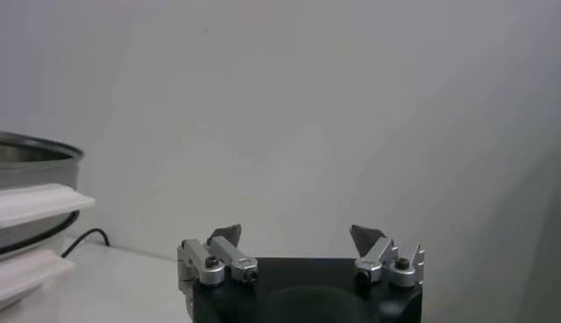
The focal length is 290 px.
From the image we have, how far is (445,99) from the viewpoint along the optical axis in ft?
1.658

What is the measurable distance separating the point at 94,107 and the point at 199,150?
239 mm

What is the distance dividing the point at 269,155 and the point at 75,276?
1.262 feet

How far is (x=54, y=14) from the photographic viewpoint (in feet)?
1.918

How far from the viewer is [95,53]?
581mm

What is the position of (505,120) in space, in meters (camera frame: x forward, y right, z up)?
(0.497, 0.388, 0.073)

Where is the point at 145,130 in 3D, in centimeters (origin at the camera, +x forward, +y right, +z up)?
(57.8, -27.9, 6.5)

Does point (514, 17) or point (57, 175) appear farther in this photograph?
point (514, 17)

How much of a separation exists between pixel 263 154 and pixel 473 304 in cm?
48.2

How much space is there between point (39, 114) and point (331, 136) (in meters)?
0.605

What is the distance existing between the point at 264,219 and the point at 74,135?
429 millimetres

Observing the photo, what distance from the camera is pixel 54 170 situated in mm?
266

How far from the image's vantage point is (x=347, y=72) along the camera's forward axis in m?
0.524

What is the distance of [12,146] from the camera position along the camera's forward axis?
371 millimetres

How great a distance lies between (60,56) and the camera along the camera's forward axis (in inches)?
23.08

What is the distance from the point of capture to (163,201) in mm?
585

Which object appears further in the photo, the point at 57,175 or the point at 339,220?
the point at 339,220

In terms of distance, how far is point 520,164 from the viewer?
0.501 m

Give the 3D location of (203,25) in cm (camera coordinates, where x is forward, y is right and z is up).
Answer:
(55.8, -15.6, 26.7)

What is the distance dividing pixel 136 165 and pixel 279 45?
373 mm
